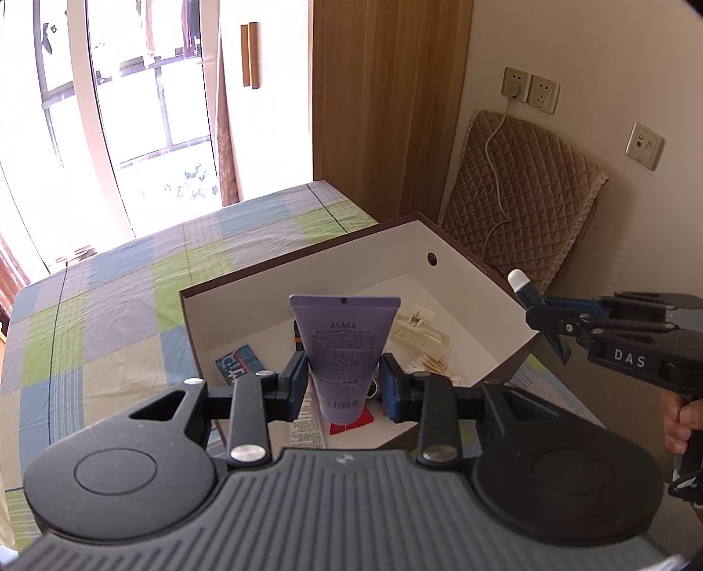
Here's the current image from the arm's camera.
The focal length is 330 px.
The estimated distance from the purple ASAKA tube at (344, 347) to the brown box at (307, 281) is 0.30 m.
In terms of distance to the camera, between the purple ASAKA tube at (344, 347) and the brown box at (307, 281) the larger belongs to the brown box.
A straight line from the spot at pixel (276, 500) to the spot at pixel (297, 99) would be 0.80 m long.
Looking at the spot at pixel (279, 261) and the spot at pixel (297, 99), the one further back is the spot at pixel (297, 99).
The camera sees the spot at pixel (276, 500) at a depth of 0.05 m.
Of the pair the spot at pixel (133, 89) and the spot at pixel (323, 68), the one farther out is the spot at pixel (133, 89).
Straight-line distance, the spot at pixel (133, 89) to the spot at pixel (166, 216): 1.34 m.
